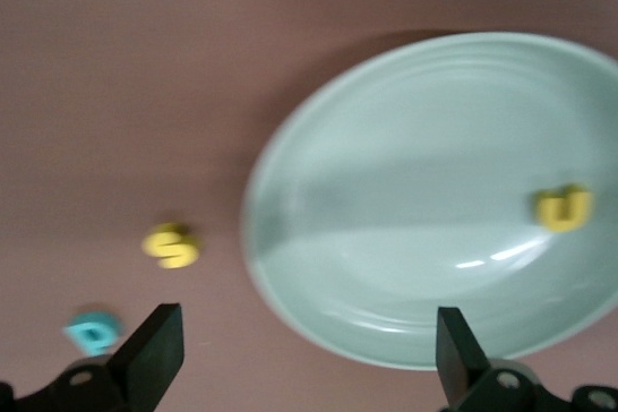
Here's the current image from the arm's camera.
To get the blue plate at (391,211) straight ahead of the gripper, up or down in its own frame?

up

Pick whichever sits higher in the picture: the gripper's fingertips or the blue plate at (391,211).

the blue plate at (391,211)

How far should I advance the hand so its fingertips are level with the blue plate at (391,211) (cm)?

6.1 centimeters

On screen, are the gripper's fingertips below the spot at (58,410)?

no

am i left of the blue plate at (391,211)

yes

